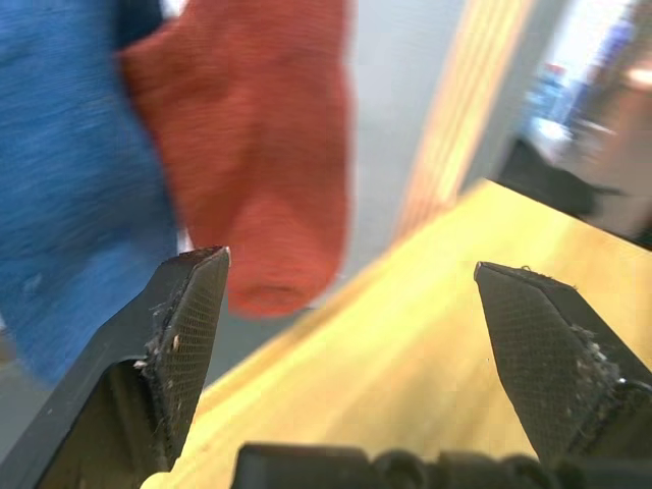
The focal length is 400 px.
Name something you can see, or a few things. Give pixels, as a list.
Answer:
- hanging red sock (269, 153)

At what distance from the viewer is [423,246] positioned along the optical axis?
315 millimetres

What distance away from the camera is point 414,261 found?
0.296 m

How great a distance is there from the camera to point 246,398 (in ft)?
0.652

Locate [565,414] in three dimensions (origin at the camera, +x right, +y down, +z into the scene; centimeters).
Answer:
(4.2, 3.0, 6.9)

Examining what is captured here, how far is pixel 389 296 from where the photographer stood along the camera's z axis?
10.29 inches

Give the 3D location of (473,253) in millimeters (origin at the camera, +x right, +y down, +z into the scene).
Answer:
(117, 6, 321)

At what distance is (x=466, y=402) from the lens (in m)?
0.214

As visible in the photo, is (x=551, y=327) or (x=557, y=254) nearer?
(x=551, y=327)

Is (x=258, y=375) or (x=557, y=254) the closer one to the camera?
(x=258, y=375)

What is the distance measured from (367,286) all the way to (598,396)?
0.201 meters

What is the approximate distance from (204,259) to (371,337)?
0.166 meters

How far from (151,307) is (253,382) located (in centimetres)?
14.9

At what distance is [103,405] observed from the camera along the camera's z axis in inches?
2.24

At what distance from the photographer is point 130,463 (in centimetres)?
6.5

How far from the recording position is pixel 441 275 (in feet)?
0.947

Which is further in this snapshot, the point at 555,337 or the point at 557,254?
the point at 557,254

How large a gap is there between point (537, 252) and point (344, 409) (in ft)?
0.766
